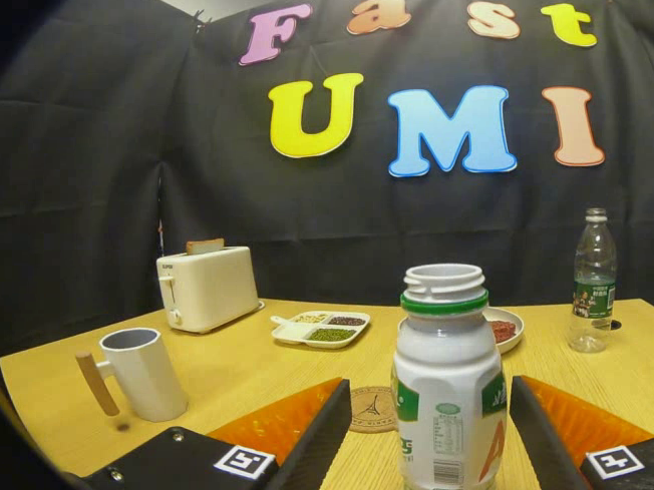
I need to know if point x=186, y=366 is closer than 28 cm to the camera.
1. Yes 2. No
2
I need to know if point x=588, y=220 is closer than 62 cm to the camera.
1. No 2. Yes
2
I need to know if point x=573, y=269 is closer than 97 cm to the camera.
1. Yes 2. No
1
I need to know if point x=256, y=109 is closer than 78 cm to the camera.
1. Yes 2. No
2
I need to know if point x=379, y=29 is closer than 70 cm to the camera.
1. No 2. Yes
1
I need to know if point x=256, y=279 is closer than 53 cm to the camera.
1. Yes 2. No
2
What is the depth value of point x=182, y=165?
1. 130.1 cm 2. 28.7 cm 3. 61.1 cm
1
